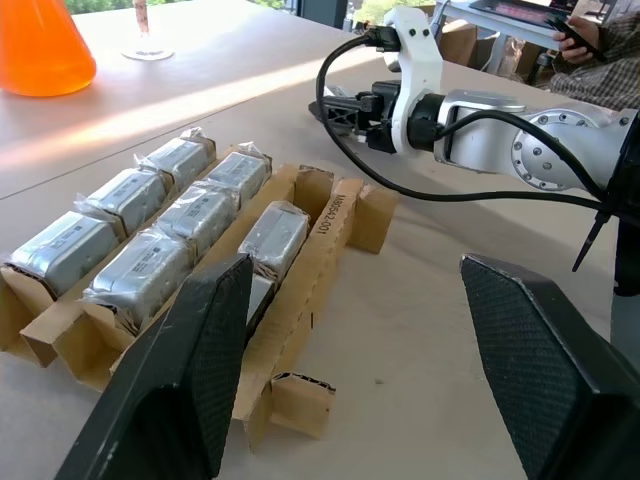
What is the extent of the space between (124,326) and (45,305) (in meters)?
0.048

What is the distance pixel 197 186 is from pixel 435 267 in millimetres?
163

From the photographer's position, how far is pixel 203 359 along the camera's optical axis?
0.065m

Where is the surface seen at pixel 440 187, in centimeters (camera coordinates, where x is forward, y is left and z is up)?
(35.1, -10.5, 4.8)

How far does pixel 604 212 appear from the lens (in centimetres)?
24.5

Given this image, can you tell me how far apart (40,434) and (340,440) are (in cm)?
12.3

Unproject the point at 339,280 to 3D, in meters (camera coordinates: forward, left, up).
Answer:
(0.250, -0.011, -0.025)

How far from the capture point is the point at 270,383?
6.20 inches

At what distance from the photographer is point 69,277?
179 mm

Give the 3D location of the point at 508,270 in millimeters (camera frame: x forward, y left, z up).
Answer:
(84, -40, -6)

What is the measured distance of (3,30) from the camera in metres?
0.335

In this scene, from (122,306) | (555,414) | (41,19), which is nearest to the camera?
(555,414)

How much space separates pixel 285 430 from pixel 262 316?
51 mm

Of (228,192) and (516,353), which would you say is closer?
(516,353)

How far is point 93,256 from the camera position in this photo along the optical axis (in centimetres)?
19.1

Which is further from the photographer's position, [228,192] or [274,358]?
[228,192]

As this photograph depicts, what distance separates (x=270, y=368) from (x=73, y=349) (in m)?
0.086

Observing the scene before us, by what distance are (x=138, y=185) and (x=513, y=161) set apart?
9.49 inches

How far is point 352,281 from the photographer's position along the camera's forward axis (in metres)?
0.250

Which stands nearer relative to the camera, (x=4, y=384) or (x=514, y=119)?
(x=4, y=384)

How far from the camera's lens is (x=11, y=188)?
10.58 inches

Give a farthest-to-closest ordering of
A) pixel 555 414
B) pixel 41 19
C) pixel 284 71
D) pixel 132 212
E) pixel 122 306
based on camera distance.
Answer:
pixel 284 71 > pixel 41 19 > pixel 132 212 > pixel 122 306 > pixel 555 414

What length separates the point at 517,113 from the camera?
0.263 metres
